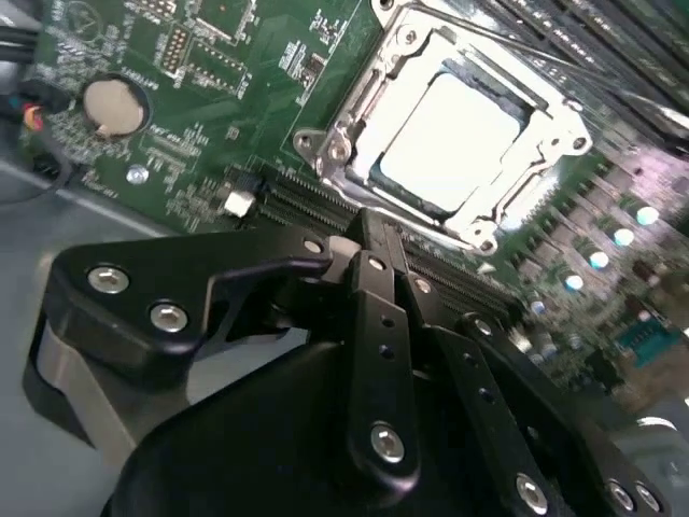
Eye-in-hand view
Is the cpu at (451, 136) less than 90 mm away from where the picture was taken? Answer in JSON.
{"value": false}
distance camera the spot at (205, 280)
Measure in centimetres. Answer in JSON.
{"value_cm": 8.4}
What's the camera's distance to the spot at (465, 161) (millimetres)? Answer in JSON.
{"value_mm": 165}
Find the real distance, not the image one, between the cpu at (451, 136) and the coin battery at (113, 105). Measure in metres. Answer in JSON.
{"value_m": 0.124}
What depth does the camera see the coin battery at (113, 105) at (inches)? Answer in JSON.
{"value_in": 6.0}
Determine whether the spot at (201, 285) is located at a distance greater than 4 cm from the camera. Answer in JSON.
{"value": true}
